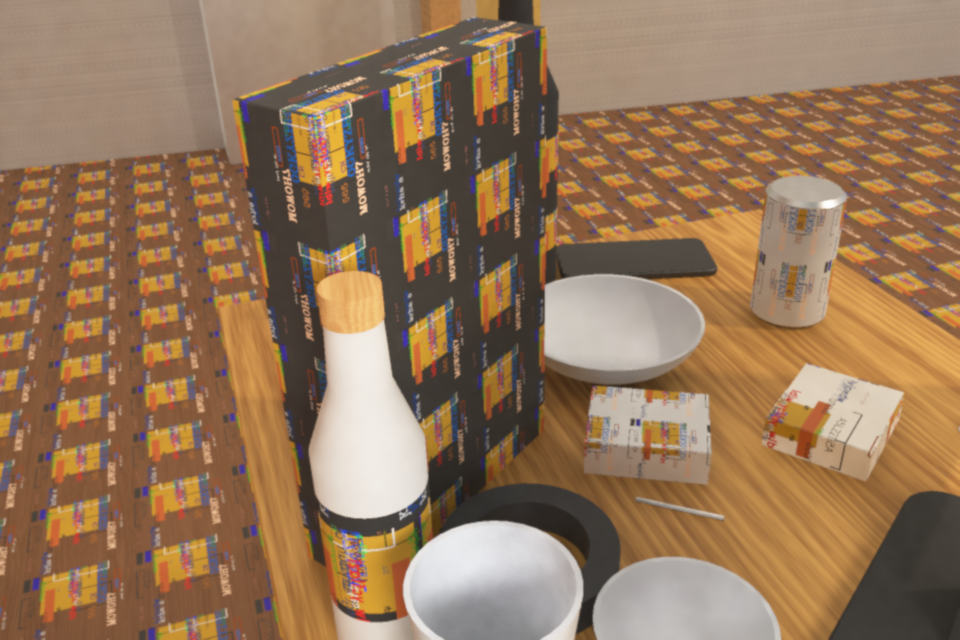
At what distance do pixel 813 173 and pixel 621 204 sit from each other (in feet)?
2.140

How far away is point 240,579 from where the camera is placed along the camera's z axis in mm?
1488

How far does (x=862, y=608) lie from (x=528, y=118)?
35.0 centimetres

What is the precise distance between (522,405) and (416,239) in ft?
0.664

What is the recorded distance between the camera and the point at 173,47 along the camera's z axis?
304.1 centimetres

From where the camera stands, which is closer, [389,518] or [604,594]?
[389,518]

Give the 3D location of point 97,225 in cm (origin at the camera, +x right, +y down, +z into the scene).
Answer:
(-111.3, -27.5, 270.2)

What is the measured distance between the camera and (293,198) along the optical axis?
45.3cm

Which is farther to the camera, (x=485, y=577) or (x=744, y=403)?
(x=744, y=403)

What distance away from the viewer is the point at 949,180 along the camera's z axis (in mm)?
2806

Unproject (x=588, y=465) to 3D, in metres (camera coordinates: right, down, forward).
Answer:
(0.077, 0.104, 0.661)

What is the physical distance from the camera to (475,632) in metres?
0.488

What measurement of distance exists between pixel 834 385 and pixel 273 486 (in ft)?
1.393

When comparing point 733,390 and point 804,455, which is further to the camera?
point 733,390

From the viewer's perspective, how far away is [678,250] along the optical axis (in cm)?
95.0

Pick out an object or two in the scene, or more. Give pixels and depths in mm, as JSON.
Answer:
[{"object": "bottle", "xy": [366, 466], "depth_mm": 452}, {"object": "bowl", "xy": [618, 328], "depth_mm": 829}]

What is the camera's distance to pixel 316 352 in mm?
498

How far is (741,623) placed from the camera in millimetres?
530
